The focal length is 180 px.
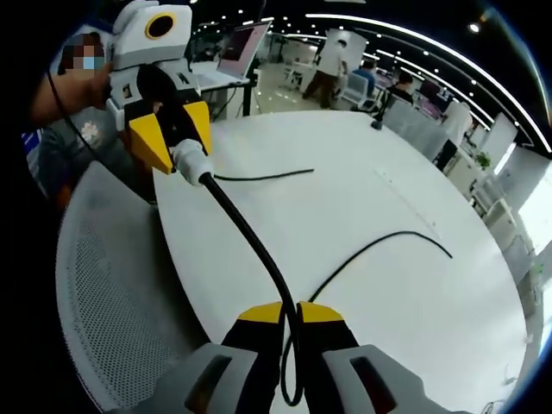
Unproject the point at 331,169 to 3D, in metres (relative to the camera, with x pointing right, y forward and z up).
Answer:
(0.128, 0.473, 0.122)

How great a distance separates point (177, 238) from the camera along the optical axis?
0.902 ft

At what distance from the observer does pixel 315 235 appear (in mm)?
331

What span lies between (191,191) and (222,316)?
0.255m

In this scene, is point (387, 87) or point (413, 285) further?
point (387, 87)

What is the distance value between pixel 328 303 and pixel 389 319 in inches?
4.91

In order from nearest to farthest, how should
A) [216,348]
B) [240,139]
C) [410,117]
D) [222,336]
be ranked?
[216,348] < [222,336] < [240,139] < [410,117]

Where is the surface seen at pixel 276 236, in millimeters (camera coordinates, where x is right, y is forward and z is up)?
(-14, 315, -38)

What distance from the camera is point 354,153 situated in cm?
57.0

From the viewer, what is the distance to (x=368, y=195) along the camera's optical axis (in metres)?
0.434

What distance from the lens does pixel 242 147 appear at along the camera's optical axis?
1.554ft

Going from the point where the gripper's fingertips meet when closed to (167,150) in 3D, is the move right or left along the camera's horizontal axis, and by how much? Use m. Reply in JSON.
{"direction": "left", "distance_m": 0.078}

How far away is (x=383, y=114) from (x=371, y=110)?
1.527ft

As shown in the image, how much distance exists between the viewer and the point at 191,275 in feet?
0.796

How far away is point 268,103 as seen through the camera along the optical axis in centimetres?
283.7

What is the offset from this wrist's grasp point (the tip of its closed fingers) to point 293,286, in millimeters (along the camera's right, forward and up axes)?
(10, 137, -48)

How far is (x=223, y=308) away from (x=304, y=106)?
11.620 feet

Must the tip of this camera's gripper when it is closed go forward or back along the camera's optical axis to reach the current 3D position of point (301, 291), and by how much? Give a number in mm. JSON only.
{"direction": "forward", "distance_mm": 134}

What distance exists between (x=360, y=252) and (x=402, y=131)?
1.023 m

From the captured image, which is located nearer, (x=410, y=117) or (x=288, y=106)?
(x=410, y=117)

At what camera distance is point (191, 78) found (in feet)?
0.393

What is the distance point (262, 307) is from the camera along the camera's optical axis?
0.092 metres

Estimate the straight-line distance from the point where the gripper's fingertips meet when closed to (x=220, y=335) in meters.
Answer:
0.155

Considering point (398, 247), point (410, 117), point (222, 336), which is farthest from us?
point (410, 117)

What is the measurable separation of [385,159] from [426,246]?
374mm

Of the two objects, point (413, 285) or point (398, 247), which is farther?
point (398, 247)

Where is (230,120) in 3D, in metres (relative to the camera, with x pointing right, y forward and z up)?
(-0.194, 0.578, 0.342)
